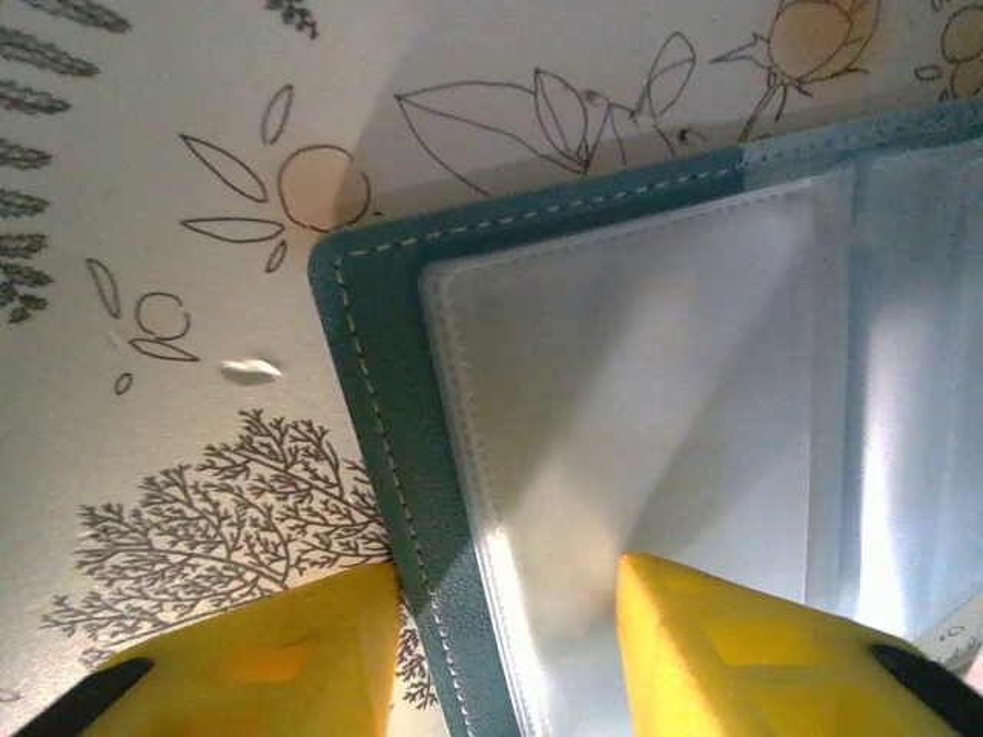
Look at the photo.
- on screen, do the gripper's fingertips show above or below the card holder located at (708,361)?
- In the image, the gripper's fingertips are below the card holder located at (708,361).
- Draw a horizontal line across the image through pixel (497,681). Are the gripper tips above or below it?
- In the image, the gripper tips are above pixel (497,681).
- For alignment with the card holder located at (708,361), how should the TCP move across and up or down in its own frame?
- It's 2.8 cm to the right and 3.6 cm up.
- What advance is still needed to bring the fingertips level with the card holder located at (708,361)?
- Still 0.8 cm.
